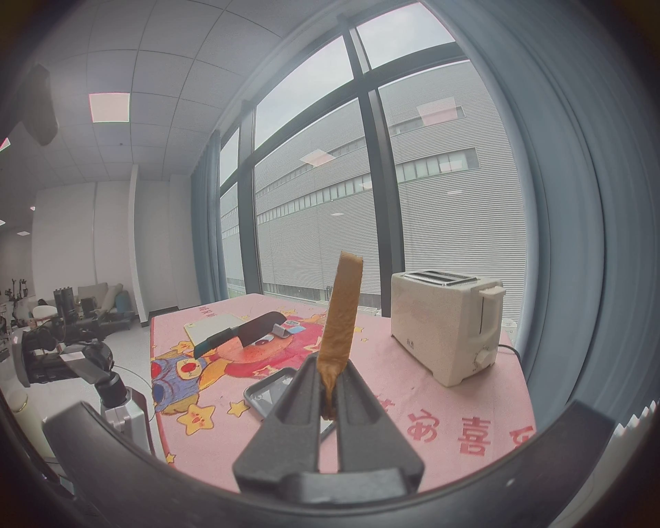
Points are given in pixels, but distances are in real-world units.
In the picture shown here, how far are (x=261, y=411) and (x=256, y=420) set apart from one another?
0.016 m

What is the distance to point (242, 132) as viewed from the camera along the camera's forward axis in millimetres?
1622

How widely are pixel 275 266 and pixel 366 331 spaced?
1.300 metres

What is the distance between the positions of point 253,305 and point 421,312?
0.733m

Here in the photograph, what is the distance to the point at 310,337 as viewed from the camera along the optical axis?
457 millimetres

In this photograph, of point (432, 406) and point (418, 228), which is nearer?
point (432, 406)

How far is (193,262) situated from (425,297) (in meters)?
3.955

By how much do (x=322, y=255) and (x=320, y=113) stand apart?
1.047 m

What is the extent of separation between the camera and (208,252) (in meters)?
2.060

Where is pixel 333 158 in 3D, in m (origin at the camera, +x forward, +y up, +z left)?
(1.061, 0.684, -0.025)

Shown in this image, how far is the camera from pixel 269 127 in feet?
4.940

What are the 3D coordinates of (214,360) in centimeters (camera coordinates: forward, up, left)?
(34.0, -22.7, 27.0)

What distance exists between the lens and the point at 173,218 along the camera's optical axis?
2716 mm

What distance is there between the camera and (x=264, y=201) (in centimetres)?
163.1

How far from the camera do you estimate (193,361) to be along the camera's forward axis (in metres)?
0.324

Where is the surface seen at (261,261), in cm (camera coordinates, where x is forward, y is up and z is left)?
(178.4, 2.6, 71.4)

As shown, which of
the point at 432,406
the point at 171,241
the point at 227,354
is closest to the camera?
the point at 432,406

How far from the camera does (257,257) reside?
5.857ft

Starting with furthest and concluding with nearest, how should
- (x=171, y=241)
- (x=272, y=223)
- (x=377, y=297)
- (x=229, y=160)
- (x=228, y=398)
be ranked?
(x=171, y=241)
(x=229, y=160)
(x=272, y=223)
(x=377, y=297)
(x=228, y=398)

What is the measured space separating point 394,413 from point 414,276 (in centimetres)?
25.6

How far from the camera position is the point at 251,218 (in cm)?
174.9

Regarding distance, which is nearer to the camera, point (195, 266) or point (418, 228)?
point (418, 228)
